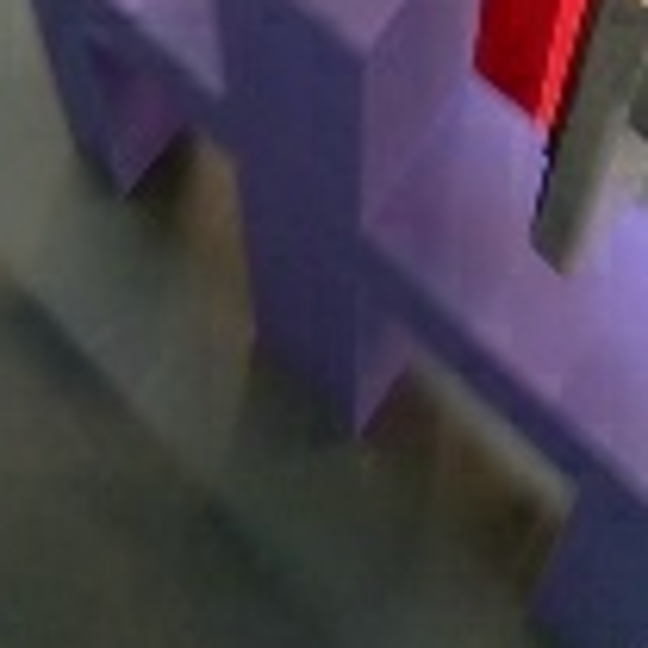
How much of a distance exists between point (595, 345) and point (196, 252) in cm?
11.0

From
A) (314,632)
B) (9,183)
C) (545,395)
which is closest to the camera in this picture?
(545,395)

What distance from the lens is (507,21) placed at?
0.695 feet

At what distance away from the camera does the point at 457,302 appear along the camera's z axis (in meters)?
0.15

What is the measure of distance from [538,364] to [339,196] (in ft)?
0.12

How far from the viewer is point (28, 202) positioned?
23.6 cm

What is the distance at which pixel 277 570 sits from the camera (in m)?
0.20

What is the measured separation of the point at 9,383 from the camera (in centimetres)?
19.3

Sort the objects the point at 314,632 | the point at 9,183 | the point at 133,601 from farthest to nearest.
the point at 9,183 → the point at 314,632 → the point at 133,601

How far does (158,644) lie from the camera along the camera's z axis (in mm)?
165

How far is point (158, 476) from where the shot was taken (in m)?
0.20

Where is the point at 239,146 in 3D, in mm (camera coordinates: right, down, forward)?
(-15, -23, 169)

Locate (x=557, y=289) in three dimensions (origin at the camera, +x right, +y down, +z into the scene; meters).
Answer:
(0.035, -0.004, 0.150)

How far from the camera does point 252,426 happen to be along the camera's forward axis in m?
0.22

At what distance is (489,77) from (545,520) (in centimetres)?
7.7

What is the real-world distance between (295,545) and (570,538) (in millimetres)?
62

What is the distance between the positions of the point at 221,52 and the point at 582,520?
0.08 metres

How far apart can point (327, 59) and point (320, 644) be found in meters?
0.10

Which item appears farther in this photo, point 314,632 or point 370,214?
point 314,632

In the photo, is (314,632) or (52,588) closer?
(52,588)

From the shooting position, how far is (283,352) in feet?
0.71

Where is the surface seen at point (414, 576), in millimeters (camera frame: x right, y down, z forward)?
(18, 38, 204)
